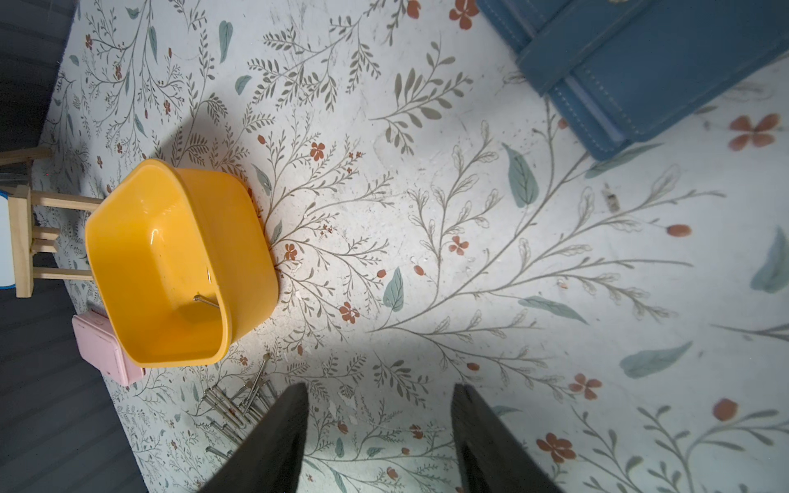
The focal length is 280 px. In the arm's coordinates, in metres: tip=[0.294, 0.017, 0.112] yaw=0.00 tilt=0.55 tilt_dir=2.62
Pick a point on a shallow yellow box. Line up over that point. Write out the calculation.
Shallow yellow box: at (174, 233)
Going straight down, the gripper lands at: (459, 292)
Offset right in the image ≈ -0.348 m
Offset up in the image ≈ 0.009 m
Image right, in the arm's axes = (cos(yaw), sin(yaw)) = (cos(0.00), sin(0.00)) = (1.000, 0.000)
Image up, in the arm's axes = (-sin(yaw), cos(yaw)) = (0.000, 1.000)
Move = offset right * image right + offset up * image up = -0.348 * (1.000, 0.000) + 0.009 * (0.000, 1.000) = (-0.348, 0.009) m
New position = tip + move = (0.294, 0.017) + (-0.348, 0.009) = (-0.054, 0.026) m
Distance to move = sqrt((-0.348)^2 + 0.009^2) = 0.348 m
Lined up to begin with (within 0.02 m)? 0.348 >= 0.02, so no
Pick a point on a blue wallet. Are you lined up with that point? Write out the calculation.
Blue wallet: at (628, 64)
Going straight down, the gripper lands at: (459, 292)
Offset right in the image ≈ 0.068 m
Offset up in the image ≈ 0.114 m
Image right, in the arm's axes = (cos(yaw), sin(yaw)) = (cos(0.00), sin(0.00)) = (1.000, 0.000)
Image up, in the arm's axes = (-sin(yaw), cos(yaw)) = (0.000, 1.000)
Move = offset right * image right + offset up * image up = 0.068 * (1.000, 0.000) + 0.114 * (0.000, 1.000) = (0.068, 0.114) m
New position = tip + move = (0.294, 0.017) + (0.068, 0.114) = (0.362, 0.131) m
Distance to move = sqrt(0.068^2 + 0.114^2) = 0.133 m
Lined up (within 0.02 m)? 0.133 >= 0.02, so no
